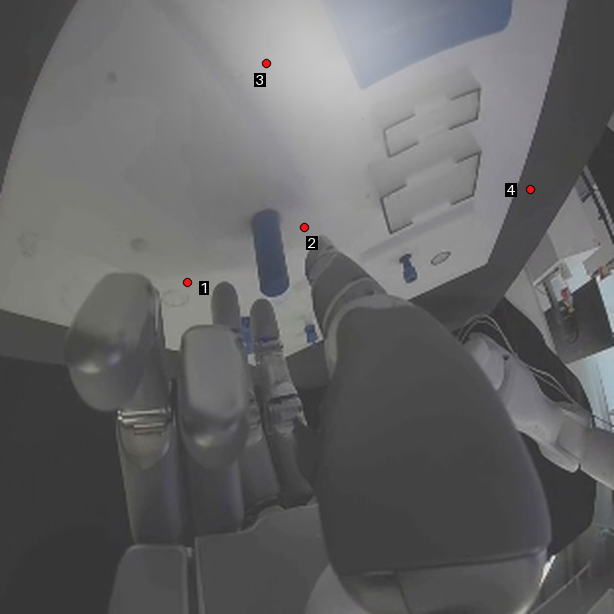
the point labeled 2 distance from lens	17 centimetres
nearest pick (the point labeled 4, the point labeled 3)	The point labeled 3
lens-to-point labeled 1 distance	20 centimetres
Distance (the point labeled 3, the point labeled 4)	26 centimetres
